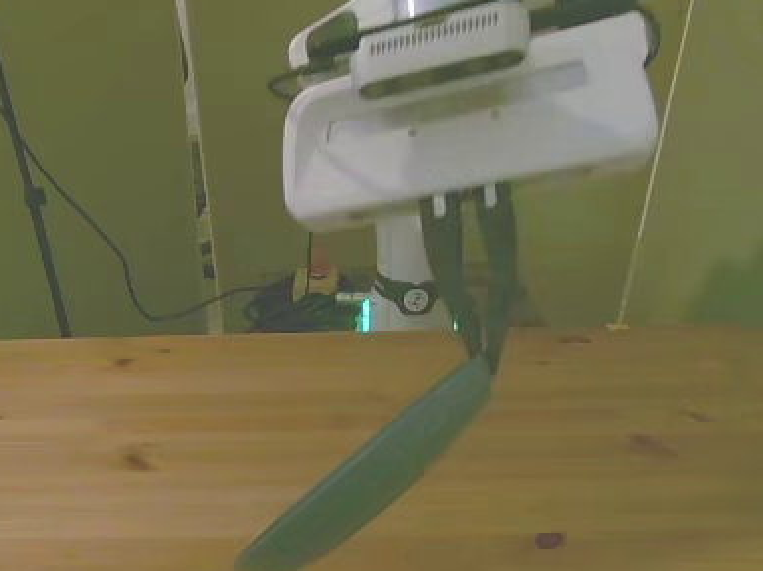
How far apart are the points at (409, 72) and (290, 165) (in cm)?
8.2
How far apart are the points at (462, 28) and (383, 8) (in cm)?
4.3
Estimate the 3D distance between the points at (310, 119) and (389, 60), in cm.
5.4
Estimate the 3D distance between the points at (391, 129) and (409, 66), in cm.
3.4
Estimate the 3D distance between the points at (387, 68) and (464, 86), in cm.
4.4
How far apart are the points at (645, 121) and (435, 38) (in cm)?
11.6
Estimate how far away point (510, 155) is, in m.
0.402
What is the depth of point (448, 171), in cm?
41.3
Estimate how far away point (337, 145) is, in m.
0.433
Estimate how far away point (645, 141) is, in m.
0.395
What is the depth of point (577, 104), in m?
0.392
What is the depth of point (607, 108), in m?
0.387
